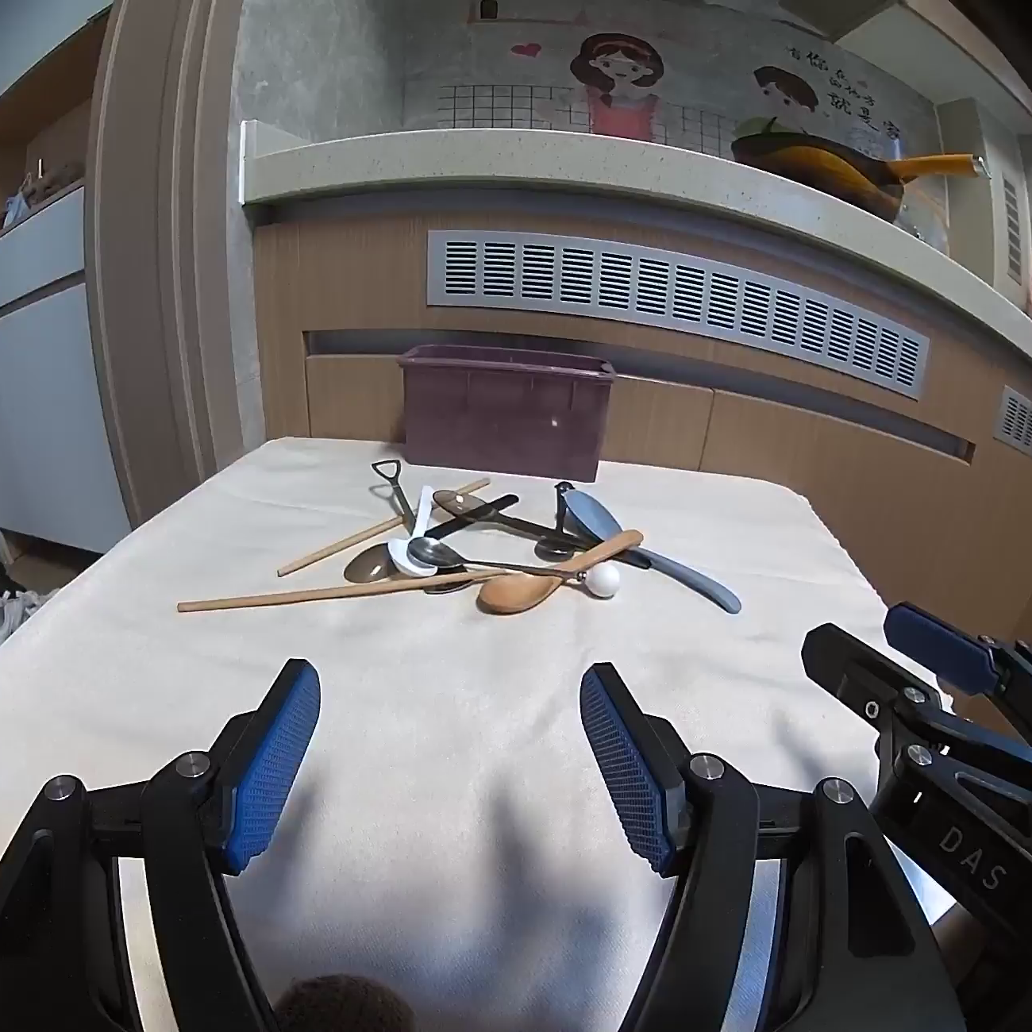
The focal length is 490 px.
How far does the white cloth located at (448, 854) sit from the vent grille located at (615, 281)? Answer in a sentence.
Taking depth into account, the vent grille located at (615, 281) and the white cloth located at (448, 854) are 46.8 cm apart.

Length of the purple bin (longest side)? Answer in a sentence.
Along its longest axis, the purple bin measures 18.1 cm.

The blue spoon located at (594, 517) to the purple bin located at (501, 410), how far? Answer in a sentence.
The segment joining the blue spoon located at (594, 517) and the purple bin located at (501, 410) has a length of 13.5 cm.

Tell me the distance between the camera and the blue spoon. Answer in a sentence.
The camera sees the blue spoon at a depth of 34.9 cm.

